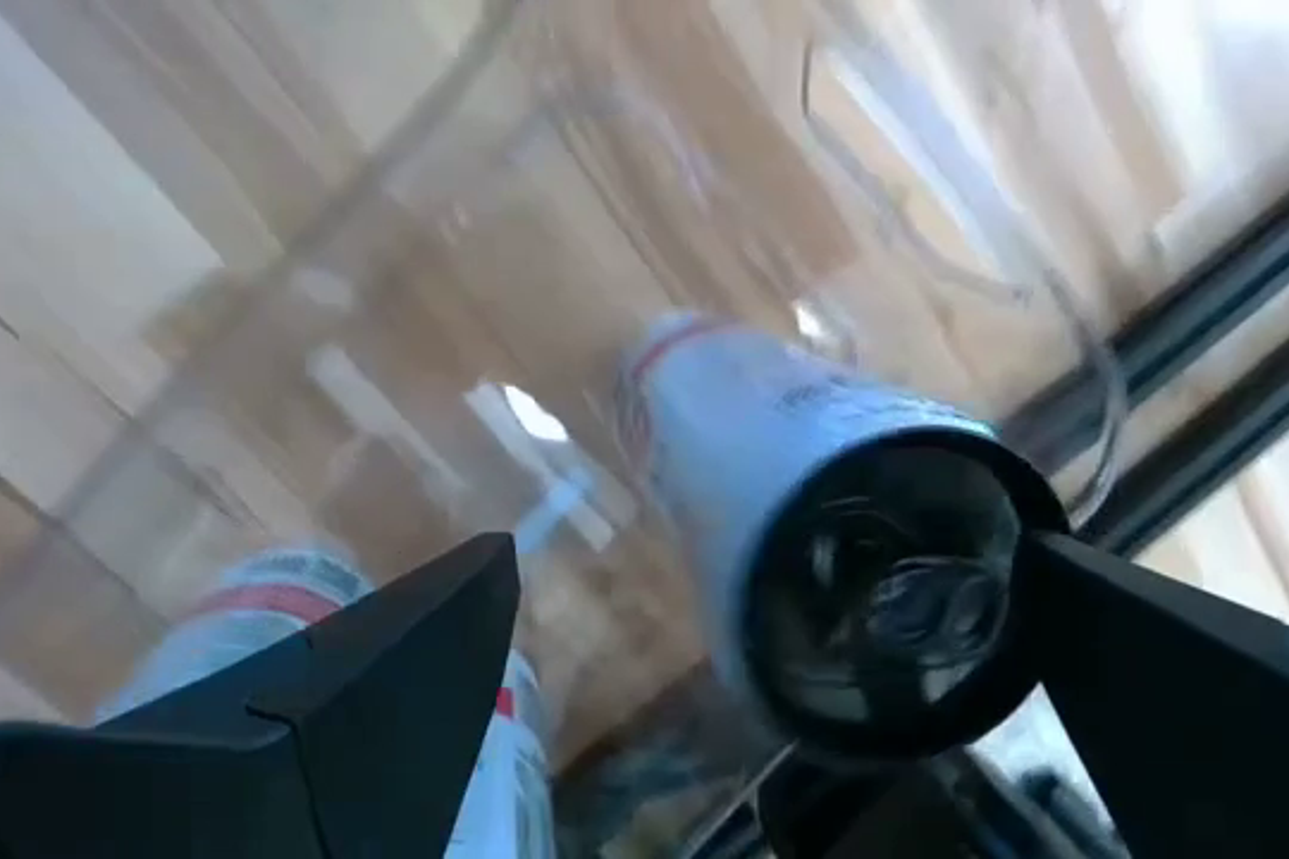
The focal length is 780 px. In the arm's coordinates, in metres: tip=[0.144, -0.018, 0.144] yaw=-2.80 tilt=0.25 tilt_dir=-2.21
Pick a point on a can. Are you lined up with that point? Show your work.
Can: at (848, 499)
Spot straight below the gripper: (777, 561)
Offset right in the image ~ 0.011 m
Offset up in the image ~ 0.008 m
Image right, in the arm's axes = (cos(yaw), sin(yaw)) = (cos(-2.80), sin(-2.80)) = (-0.942, -0.335)
Image up, in the arm's axes = (-sin(yaw), cos(yaw)) = (0.335, -0.942)
Move = offset right * image right + offset up * image up = 0.011 * (-0.942, -0.335) + 0.008 * (0.335, -0.942) = (-0.008, -0.011) m
New position = tip + move = (0.144, -0.018) + (-0.008, -0.011) = (0.136, -0.029) m
Distance to move = sqrt((-0.008)**2 + (-0.011)**2) = 0.014 m
Lined up (within 0.02 m)? 0.014 < 0.02, so yes
